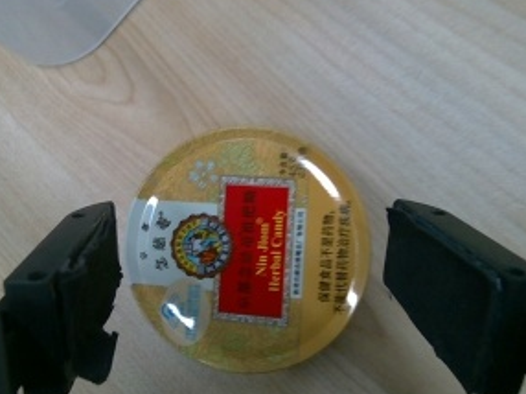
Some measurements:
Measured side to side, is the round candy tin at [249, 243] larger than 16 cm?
no
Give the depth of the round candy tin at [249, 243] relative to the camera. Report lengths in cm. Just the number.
11.2
